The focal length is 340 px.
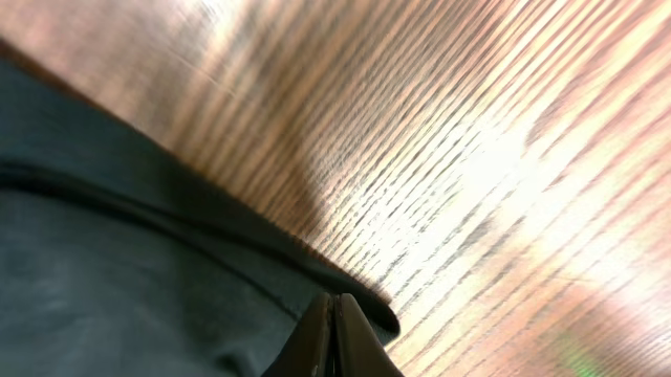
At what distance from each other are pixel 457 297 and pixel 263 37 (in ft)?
0.37

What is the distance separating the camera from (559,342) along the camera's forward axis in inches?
5.69

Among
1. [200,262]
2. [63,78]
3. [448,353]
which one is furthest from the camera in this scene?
[448,353]

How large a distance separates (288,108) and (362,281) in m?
0.07

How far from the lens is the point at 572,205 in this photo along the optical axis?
0.11 meters

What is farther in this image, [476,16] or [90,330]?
[90,330]

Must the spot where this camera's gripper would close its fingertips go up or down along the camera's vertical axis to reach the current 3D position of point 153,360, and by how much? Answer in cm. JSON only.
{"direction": "down", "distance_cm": 3.2}

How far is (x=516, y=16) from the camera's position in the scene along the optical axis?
87mm

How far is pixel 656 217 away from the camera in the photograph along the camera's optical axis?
0.12m

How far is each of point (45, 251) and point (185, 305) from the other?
0.04 meters

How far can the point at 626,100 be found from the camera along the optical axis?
0.10 m

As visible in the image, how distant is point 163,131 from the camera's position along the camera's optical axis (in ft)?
0.30

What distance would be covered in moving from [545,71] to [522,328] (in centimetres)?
10.3

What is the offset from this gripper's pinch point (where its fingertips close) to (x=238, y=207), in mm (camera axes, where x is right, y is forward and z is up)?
(-29, 10, 28)

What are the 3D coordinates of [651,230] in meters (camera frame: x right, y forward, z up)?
(0.115, 0.122, -0.016)

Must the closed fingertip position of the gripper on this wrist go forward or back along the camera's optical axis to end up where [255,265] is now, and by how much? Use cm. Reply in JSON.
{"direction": "forward", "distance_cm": 1.9}

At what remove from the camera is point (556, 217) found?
11.6cm

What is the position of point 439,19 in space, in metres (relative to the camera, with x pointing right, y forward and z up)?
(0.027, 0.086, 0.043)

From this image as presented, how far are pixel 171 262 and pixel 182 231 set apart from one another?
0.041 feet

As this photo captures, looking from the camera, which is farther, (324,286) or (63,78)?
(324,286)

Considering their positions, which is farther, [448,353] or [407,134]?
[448,353]

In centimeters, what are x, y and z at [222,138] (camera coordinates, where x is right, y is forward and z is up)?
(-3.1, 9.5, 1.3)

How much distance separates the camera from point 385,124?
0.10 metres

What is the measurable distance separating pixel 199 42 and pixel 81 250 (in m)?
0.08

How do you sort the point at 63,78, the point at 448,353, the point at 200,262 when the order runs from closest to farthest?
1. the point at 63,78
2. the point at 200,262
3. the point at 448,353

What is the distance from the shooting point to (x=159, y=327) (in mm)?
122

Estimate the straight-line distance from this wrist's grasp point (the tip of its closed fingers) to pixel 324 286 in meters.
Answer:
0.03
